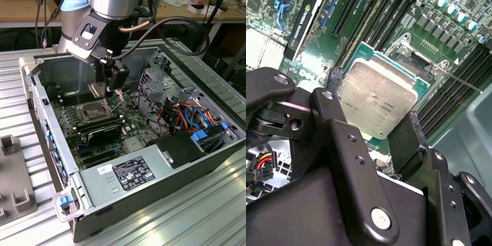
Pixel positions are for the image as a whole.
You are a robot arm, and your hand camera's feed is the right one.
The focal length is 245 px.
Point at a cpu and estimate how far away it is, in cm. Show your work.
Position in the image: (376, 99)
Opposite edges: (345, 75), (405, 114)
Span in pixels = sqrt((405 - 345)^2 + (114 - 75)^2) = 72 px
True span: about 4.3 cm
Distance = focal length * true span / span in pixels = 245 * 4.3 / 72 = 14.6 cm
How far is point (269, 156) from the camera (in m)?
0.332
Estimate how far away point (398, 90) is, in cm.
13.8
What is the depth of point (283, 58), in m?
0.280
